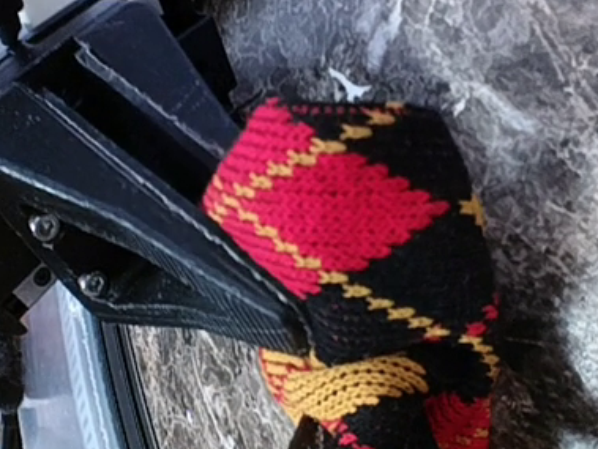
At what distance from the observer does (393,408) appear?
2.96 inches

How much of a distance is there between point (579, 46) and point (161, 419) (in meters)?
0.214

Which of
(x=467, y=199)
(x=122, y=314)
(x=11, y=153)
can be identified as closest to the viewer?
(x=467, y=199)

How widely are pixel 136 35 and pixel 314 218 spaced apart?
6.6 centimetres

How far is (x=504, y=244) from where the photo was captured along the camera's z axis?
0.310 feet

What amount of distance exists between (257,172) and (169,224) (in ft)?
0.070

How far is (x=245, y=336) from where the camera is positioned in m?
0.089

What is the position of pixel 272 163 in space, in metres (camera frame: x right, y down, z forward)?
(-0.004, -0.008, 0.073)

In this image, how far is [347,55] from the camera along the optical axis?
135mm

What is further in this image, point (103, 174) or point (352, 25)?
point (352, 25)

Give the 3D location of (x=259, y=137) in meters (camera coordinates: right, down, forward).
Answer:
(-0.006, -0.012, 0.075)

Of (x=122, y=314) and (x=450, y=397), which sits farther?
(x=122, y=314)

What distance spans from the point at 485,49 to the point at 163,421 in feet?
0.648

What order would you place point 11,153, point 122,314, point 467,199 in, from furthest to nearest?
point 122,314, point 11,153, point 467,199

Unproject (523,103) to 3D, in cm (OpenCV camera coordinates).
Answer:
(4.1, -2.2, 9.2)

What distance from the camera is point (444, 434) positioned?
80mm

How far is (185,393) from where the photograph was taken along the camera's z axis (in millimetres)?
204

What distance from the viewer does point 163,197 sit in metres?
0.090

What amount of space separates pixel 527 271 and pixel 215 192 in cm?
5.6

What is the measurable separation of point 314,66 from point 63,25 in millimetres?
69

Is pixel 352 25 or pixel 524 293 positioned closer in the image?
pixel 524 293

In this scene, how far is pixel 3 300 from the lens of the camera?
5.20 inches

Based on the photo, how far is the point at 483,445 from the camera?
0.272 ft
